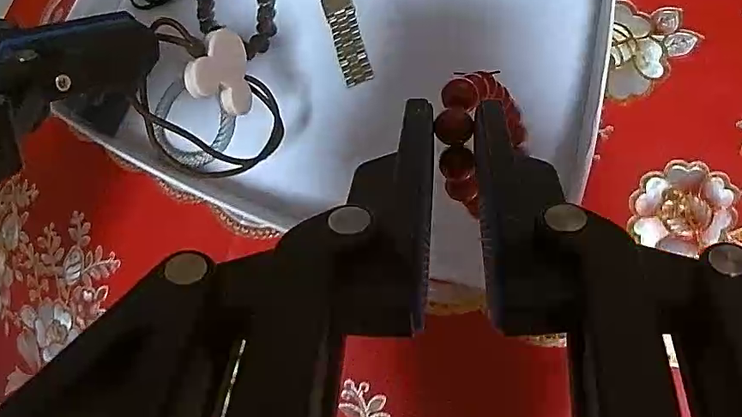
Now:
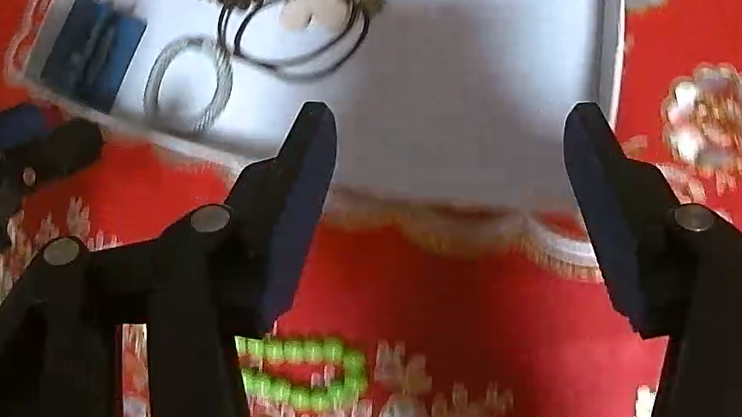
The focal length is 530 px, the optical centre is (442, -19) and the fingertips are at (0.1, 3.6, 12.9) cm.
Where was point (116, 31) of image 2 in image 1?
[127, 57]
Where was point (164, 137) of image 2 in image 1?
[165, 169]
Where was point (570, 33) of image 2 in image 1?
[549, 116]
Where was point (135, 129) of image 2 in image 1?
[139, 157]
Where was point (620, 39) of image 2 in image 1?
[596, 125]
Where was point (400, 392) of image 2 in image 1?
out of view
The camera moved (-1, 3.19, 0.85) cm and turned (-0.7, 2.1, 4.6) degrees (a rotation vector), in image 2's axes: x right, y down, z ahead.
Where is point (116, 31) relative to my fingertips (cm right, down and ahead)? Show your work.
Same point in image 1: (127, 57)
Lens distortion: too large to triangulate
Depth by eye ≈ 27.6 cm
Right of the camera ≈ -19.7 cm
Down from the camera ≈ 3.0 cm
Offset = (right, down, depth) - fingertips = (-19.7, 3.0, 27.6) - (0.1, 3.6, 12.9) = (-19.8, -0.6, 14.7) cm
Between the fingers? no
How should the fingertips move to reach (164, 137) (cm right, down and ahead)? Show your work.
Same point in image 1: (165, 169)
Lens distortion: too large to triangulate
Depth by eye ≈ 23.0 cm
Right of the camera ≈ -13.9 cm
Down from the camera ≈ 7.8 cm
Offset = (right, down, depth) - fingertips = (-13.9, 7.8, 23.0) - (0.1, 3.6, 12.9) = (-14.0, 4.2, 10.1) cm
Between the fingers? no
